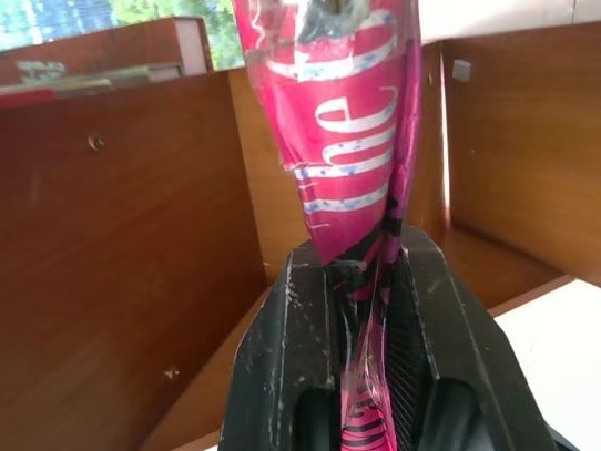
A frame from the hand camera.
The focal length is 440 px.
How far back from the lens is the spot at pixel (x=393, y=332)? It's 7.3 cm away.
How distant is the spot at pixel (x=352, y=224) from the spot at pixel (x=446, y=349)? Straight line: 2.2 cm.
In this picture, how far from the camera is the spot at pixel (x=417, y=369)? Its depth is about 6.3 cm.
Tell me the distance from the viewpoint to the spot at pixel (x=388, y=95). I'd say 5.9 cm.
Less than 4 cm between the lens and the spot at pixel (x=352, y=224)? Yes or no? No
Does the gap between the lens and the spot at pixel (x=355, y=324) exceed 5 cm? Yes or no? Yes
